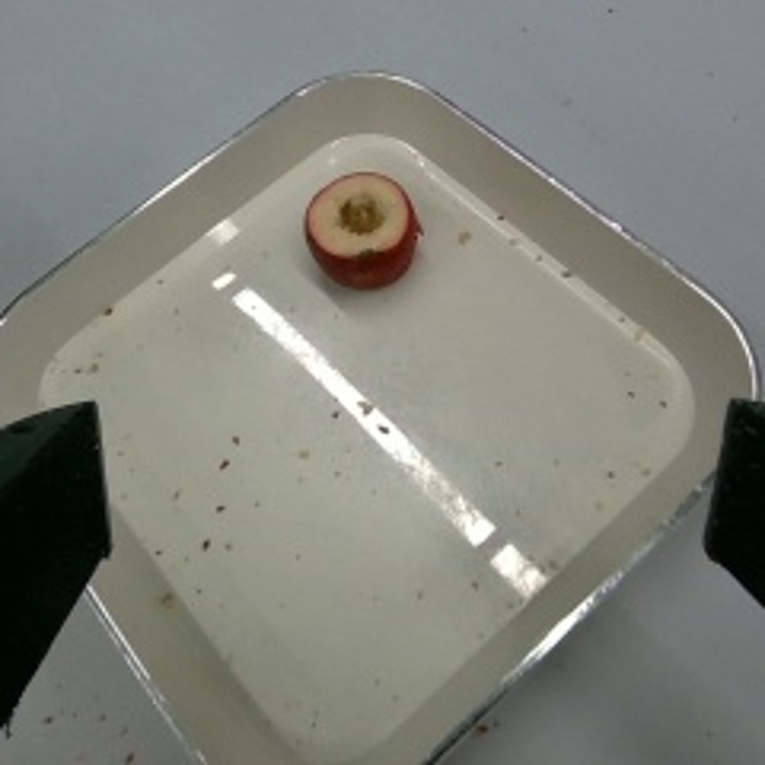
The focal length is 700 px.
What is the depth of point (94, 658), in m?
0.16
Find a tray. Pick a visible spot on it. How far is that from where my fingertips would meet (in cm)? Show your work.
Where the fingertips would meet: at (397, 422), depth ≈ 11.2 cm
Tray: at (406, 454), depth ≈ 17.0 cm
Forward = object depth − fingertip depth = 17.0 − 11.2 = 5.8 cm
Right of the fingertips ≈ 0.7 cm
Down from the fingertips ≈ 1.1 cm
Total distance = √(forward² + right² + down²) = √(5.8² + 0.7² + 1.1²) = 5.9 cm
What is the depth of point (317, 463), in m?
0.17
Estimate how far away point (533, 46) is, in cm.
22.2
